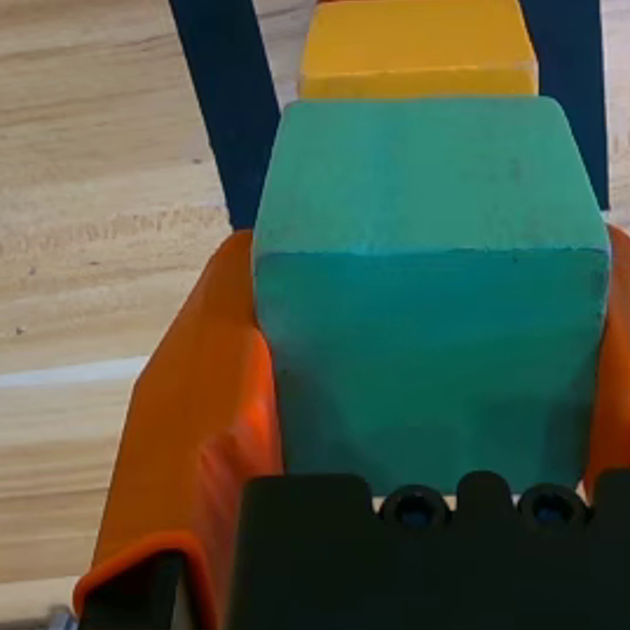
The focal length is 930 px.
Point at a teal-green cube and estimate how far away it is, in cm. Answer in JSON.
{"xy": [429, 254], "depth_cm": 11.1}
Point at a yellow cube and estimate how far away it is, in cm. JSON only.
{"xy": [455, 43], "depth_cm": 15.6}
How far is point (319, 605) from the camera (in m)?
0.07
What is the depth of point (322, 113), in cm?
13.6
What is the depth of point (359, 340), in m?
0.12
